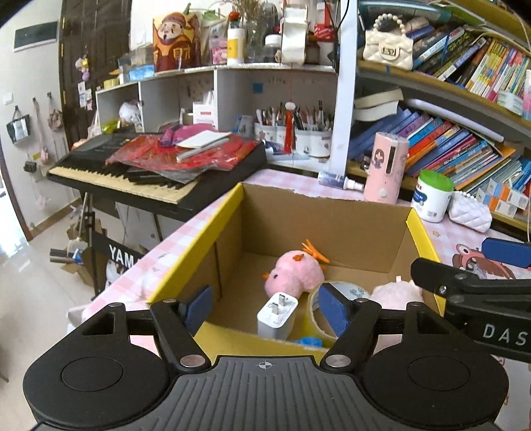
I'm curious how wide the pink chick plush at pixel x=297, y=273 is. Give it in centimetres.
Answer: Around 5.1 cm across.
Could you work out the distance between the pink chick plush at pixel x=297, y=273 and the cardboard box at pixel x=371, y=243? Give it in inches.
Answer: Straight line: 4.6 in.
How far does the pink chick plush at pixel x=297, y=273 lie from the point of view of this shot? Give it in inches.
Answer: It's about 11.4 in away.
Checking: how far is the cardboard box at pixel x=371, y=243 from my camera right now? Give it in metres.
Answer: About 0.323 m.
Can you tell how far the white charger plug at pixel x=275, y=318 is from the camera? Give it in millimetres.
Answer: Its depth is about 226 mm.
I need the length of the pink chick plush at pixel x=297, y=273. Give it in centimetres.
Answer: around 7.3 cm
